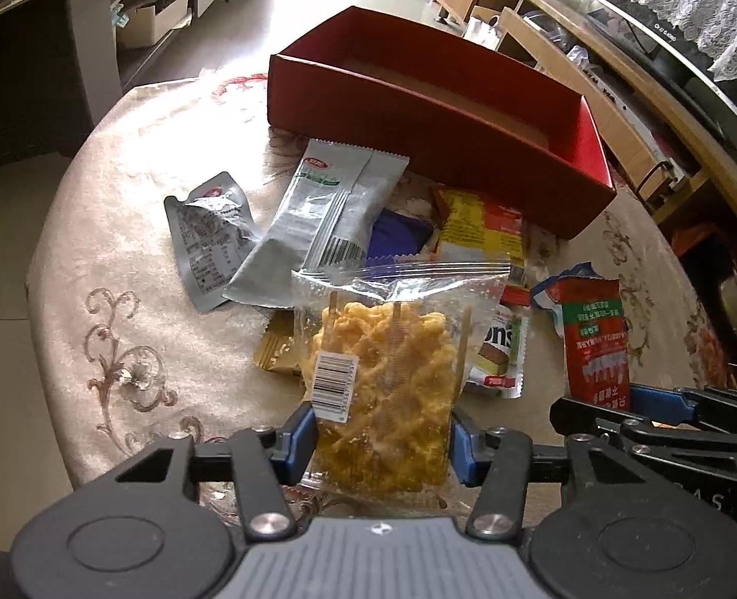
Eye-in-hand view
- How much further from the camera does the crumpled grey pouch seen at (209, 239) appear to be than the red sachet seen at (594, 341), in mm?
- 53 mm
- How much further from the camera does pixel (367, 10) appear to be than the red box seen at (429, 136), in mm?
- 63 mm
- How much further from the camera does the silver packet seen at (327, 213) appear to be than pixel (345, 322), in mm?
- 75 mm
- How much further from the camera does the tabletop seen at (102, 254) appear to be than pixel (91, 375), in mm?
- 35 mm
